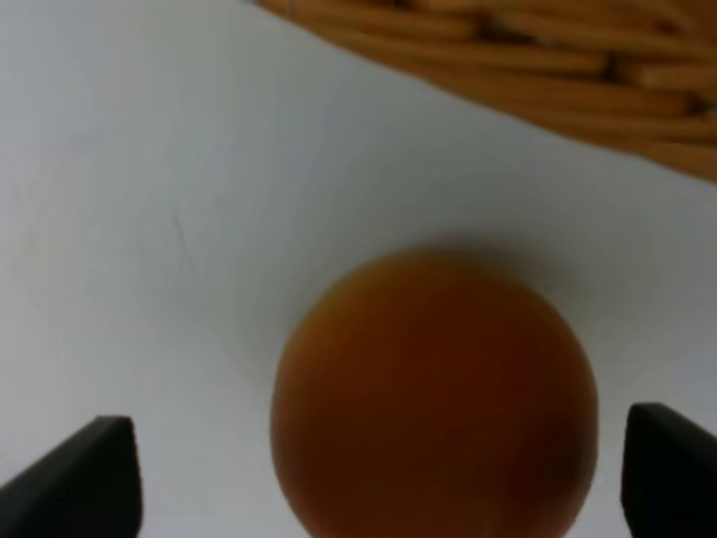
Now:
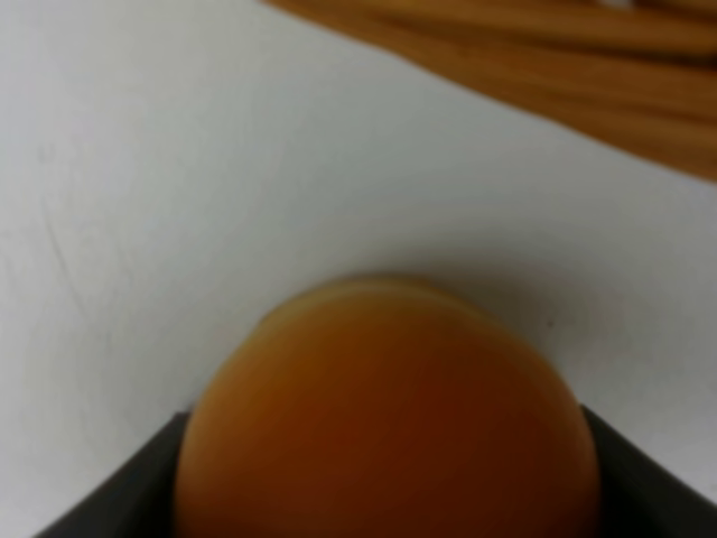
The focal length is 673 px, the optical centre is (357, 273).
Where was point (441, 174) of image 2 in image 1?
[459, 174]
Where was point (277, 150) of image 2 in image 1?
[336, 159]
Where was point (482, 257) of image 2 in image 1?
[492, 237]
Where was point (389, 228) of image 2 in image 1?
[420, 215]
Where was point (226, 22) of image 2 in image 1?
[300, 69]
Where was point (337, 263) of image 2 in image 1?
[381, 243]
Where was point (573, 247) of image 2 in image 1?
[562, 228]
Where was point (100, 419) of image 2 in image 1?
[206, 363]
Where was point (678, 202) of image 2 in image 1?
[644, 192]
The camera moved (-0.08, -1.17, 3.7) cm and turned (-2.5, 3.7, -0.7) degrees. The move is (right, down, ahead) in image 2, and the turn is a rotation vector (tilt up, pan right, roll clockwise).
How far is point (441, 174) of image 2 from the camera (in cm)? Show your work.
In image 1: (459, 174)
Lens distortion: small
Without the rotation = (459, 174) rotated by (2.5, -3.7, 0.7) degrees = (417, 146)
Parallax in y = 146 - 174 = -28 px
Pixels from centre = 146 - 273 = -127 px
Depth = (focal length * move down - pixels from centre * move ahead) / parallax = (673 * (-1.17) - (-127) * 3.7) / (-28) = (-787.41 - (-469.9)) / (-28) = -317.51 / (-28) = 11.3 cm
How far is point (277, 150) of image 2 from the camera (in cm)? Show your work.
In image 1: (336, 159)
Lens distortion: small
Without the rotation = (336, 159) rotated by (2.5, -3.7, 0.7) degrees = (294, 127)
Parallax in y = 127 - 150 = -23 px
Pixels from centre = 127 - 273 = -146 px
Depth = (focal length * move down - pixels from centre * move ahead) / parallax = (673 * (-1.17) - (-146) * 3.7) / (-23) = (-787.41 - (-540.2)) / (-23) = -247.21 / (-23) = 10.7 cm
